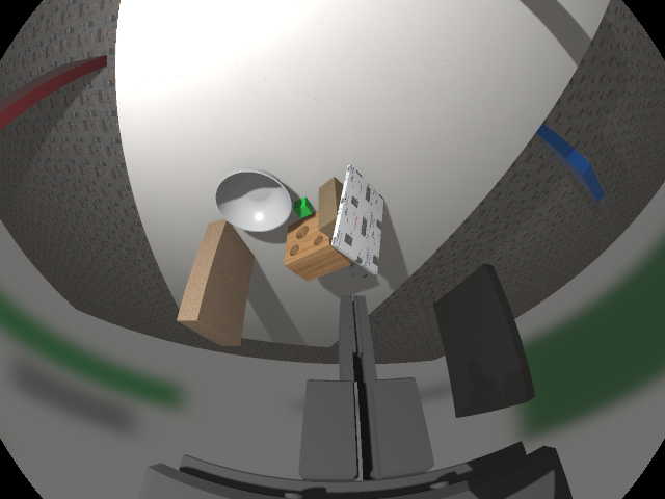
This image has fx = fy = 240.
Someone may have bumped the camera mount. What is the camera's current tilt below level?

About 39°.

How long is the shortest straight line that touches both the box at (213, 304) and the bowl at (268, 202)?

About 1.7 in.

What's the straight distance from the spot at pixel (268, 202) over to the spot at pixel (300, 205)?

About 2.8 in.

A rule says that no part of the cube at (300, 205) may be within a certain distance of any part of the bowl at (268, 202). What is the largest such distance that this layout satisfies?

About 0.6 in.

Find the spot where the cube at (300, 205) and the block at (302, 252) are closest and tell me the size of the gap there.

About 0.7 in.

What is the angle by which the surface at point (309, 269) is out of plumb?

About 90°.

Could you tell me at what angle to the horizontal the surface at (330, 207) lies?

About 90°.

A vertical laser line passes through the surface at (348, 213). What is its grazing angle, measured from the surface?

About 17°.

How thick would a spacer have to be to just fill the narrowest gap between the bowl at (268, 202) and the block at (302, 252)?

About 1.8 in.

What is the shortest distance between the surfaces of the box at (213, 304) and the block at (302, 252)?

About 5.1 in.

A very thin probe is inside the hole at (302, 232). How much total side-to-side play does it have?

About 1.3 in.

